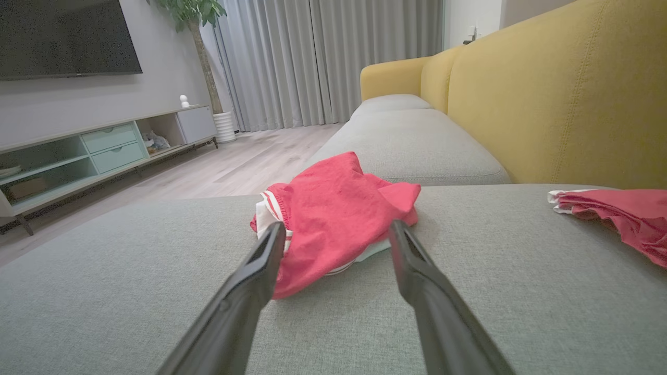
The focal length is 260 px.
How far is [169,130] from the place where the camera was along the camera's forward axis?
2.541 m

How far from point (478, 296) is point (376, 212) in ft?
0.383

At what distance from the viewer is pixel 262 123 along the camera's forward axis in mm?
3900

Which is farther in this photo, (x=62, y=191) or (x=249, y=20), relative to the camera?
(x=249, y=20)

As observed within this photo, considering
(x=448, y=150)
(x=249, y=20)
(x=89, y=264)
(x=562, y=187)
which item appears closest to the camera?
(x=89, y=264)

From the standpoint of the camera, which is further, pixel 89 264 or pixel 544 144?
pixel 544 144

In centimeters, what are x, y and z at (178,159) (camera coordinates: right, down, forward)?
(-168.2, -53.6, 275.6)

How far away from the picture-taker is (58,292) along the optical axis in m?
0.299

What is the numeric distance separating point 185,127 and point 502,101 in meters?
2.746

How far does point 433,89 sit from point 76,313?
2.051 m

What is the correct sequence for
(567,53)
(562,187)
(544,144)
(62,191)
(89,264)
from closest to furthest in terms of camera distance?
(89,264), (562,187), (567,53), (544,144), (62,191)

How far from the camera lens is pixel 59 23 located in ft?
5.596

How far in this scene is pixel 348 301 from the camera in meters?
0.230

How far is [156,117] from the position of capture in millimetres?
2502

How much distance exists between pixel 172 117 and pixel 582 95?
2.944 m

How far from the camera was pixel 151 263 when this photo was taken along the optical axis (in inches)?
12.71

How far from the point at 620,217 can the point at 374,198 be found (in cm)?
23.8

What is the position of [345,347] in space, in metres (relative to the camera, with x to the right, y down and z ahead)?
(0.009, 0.107, 0.196)

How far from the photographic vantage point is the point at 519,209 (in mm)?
340

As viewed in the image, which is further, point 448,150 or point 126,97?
point 126,97

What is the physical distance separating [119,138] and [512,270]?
2.546 m

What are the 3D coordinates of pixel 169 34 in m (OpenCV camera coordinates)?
(-1.825, -1.937, 2.767)

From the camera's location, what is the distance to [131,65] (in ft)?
7.391
